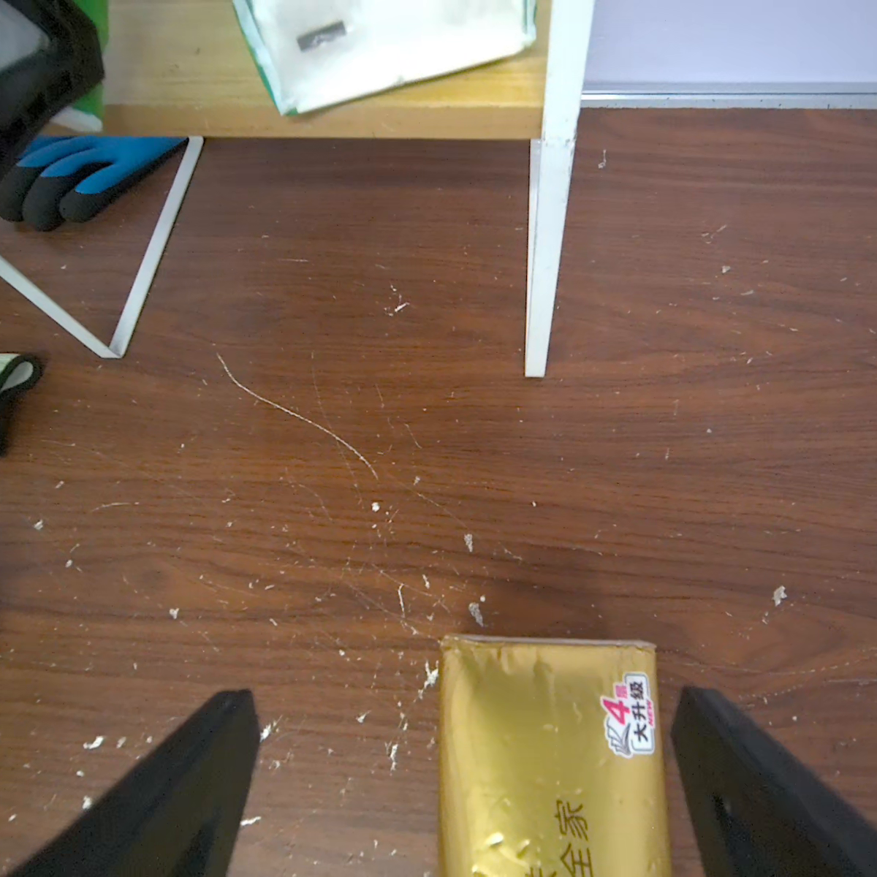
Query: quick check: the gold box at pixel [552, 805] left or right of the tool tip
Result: That's right.
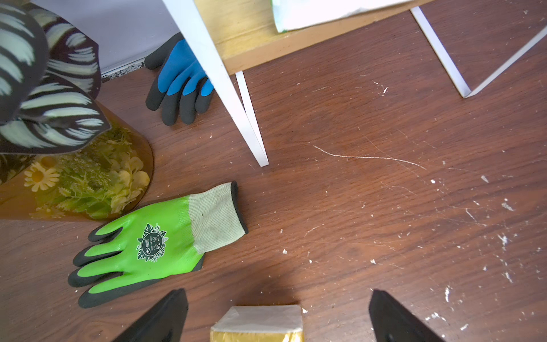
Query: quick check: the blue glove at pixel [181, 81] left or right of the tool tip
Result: That's left.
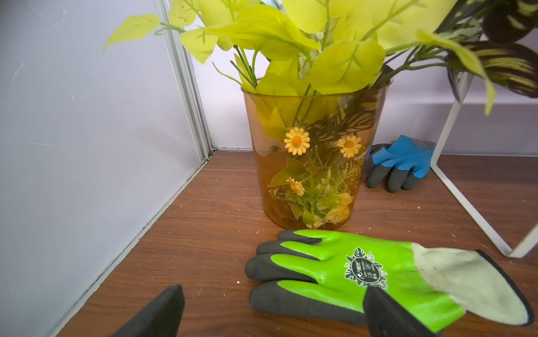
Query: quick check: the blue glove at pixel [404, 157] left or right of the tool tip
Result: That's right.
